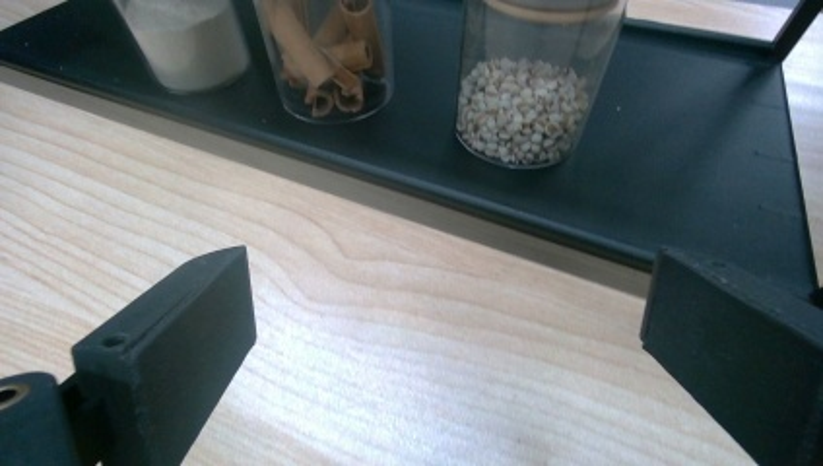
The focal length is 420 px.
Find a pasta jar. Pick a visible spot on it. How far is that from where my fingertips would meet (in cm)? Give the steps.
Where the fingertips would meet: pixel (444, 257), depth ≈ 11.2 cm
Pasta jar: pixel (538, 43), depth ≈ 15.8 cm
Forward = object depth − fingertip depth = 15.8 − 11.2 = 4.6 cm
Right of the fingertips ≈ 3.9 cm
Down from the fingertips ≈ -7.8 cm
Distance = √(forward² + right² + down²) = √(4.6² + 3.9² + (-7.8)²) = 9.9 cm
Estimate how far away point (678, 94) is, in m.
0.237
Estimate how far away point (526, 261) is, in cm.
18.3
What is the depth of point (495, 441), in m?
0.138
